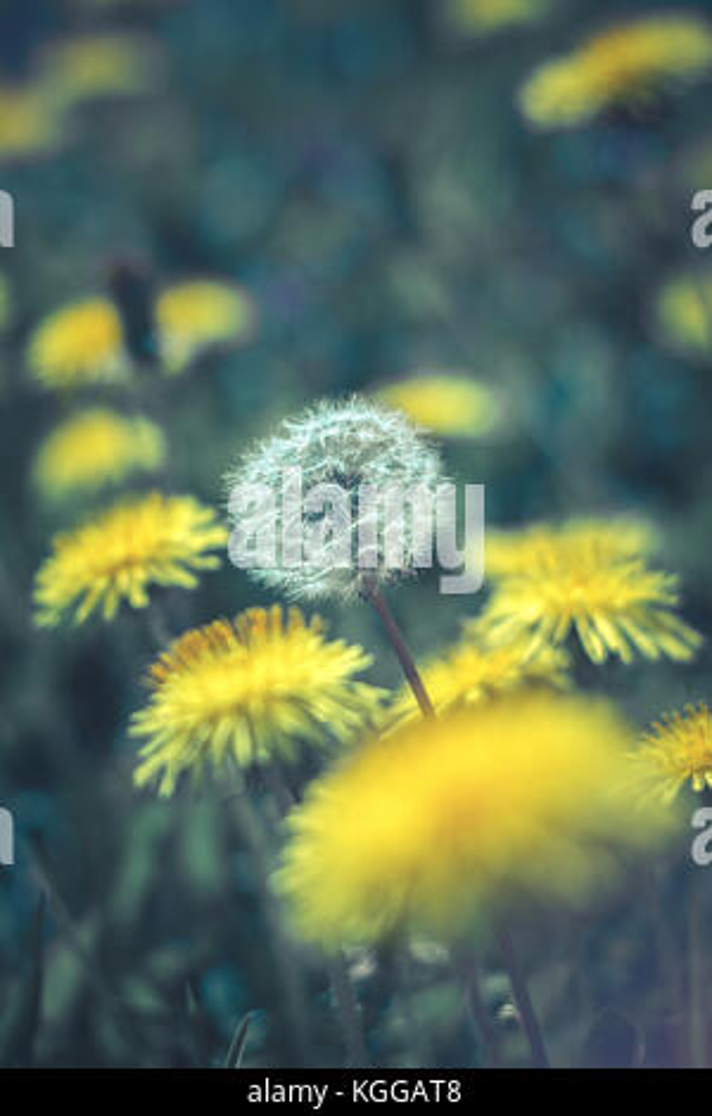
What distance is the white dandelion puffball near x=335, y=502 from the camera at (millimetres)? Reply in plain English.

The white dandelion puffball near x=335, y=502 is at a depth of 274 millimetres.

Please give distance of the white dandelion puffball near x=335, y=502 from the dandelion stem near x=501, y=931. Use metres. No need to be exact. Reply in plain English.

Straight-line distance, the white dandelion puffball near x=335, y=502 to the dandelion stem near x=501, y=931: 0.08 metres.

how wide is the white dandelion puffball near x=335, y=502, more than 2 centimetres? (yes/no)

Yes.

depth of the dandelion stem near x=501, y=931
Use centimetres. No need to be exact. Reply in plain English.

The dandelion stem near x=501, y=931 sits 25 centimetres from the camera.

